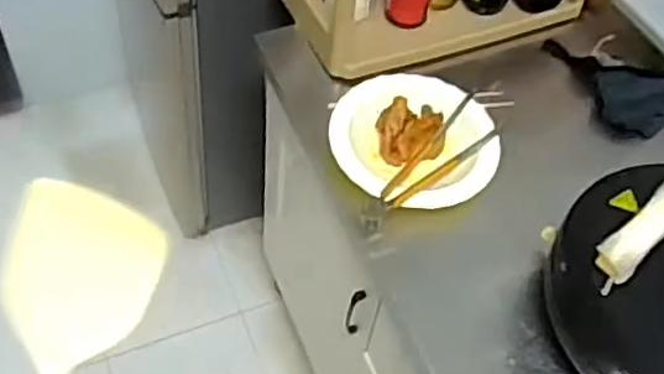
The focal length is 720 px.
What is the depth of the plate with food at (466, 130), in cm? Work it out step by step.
Edges: (328, 141), (500, 143)
Actual span: about 21.1 cm
Apparent span = sqrt((500 - 328)^2 + (143 - 141)^2) = 172 px
Distance = focal length * actual span / apparent span = 720 * 21.1 / 172 = 88.3 cm
